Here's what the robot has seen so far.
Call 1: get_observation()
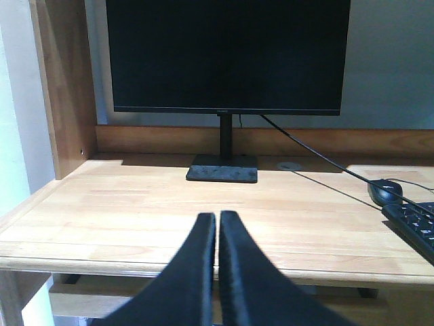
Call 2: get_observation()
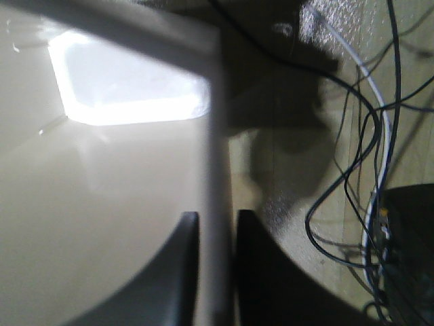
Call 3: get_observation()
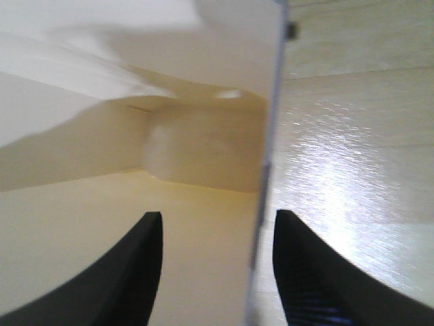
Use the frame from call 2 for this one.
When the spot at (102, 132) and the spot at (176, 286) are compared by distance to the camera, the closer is the spot at (176, 286).
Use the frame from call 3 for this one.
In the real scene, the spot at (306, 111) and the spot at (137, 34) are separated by 0.397 m, point to point.
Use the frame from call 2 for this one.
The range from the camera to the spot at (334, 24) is 0.530 m.
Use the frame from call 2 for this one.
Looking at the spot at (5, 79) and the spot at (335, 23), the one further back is the spot at (335, 23).
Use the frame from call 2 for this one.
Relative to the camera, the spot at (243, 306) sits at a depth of 0.105 m.
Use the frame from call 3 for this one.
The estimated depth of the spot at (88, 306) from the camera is 0.064 m.
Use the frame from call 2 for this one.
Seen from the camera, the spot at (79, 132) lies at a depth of 0.530 m.
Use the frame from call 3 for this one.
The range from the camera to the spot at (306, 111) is 0.569 m.
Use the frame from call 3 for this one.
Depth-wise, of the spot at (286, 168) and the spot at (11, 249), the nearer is the spot at (11, 249).
